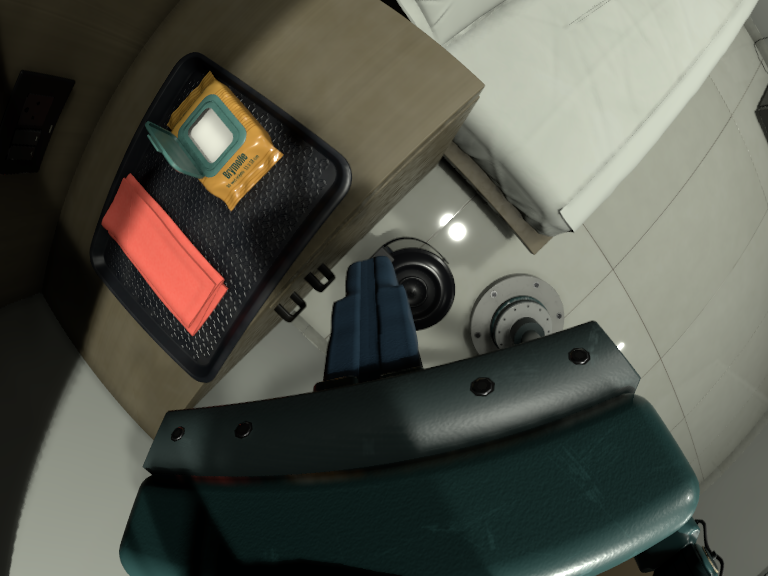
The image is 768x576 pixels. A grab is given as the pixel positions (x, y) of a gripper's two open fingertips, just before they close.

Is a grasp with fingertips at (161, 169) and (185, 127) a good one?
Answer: Yes

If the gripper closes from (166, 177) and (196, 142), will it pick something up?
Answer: Yes

